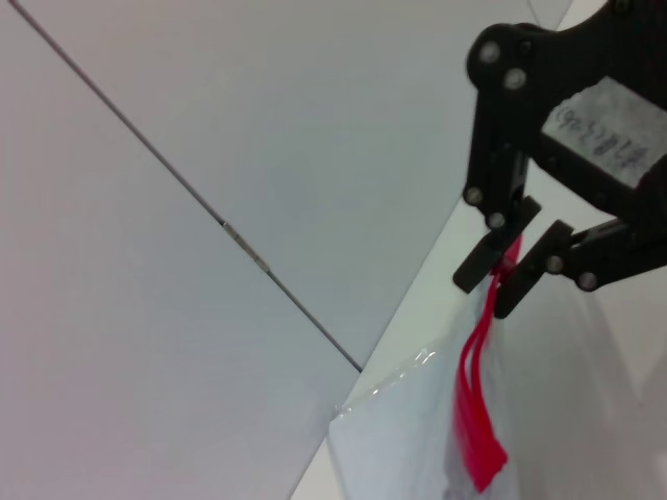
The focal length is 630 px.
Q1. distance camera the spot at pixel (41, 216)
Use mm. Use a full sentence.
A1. The distance from the camera to the spot at pixel (41, 216) is 305 mm.

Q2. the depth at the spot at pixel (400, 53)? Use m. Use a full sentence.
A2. The distance from the camera to the spot at pixel (400, 53) is 0.473 m.

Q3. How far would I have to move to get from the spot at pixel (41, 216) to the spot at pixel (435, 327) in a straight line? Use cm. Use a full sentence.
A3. The actual distance between the spot at pixel (41, 216) and the spot at pixel (435, 327) is close to 27.5 cm.

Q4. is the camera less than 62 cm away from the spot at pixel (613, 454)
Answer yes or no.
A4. yes

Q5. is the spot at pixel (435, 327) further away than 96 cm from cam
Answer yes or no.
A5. no

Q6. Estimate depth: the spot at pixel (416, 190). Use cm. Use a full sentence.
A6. Relative to the camera, the spot at pixel (416, 190) sits at a depth of 49.8 cm.

